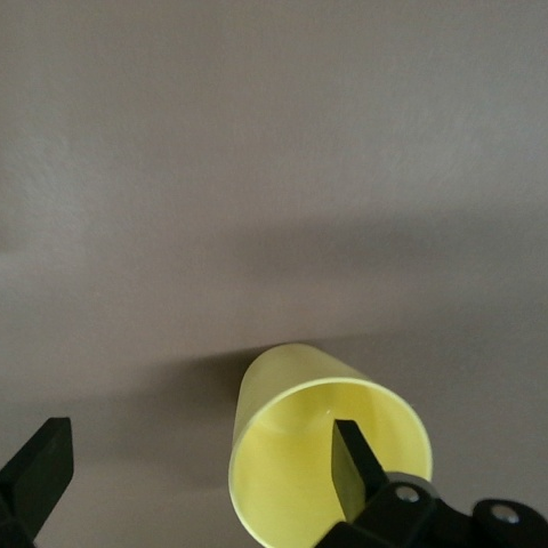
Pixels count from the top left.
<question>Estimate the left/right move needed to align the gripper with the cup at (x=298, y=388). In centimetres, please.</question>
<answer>I'd say 3.5 cm to the right.</answer>
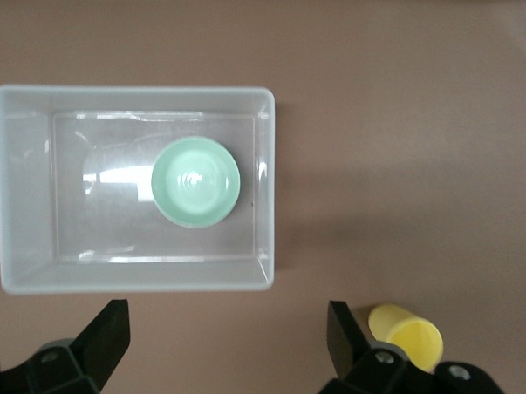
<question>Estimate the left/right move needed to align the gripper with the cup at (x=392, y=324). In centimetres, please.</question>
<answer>I'd say 20.1 cm to the right.</answer>
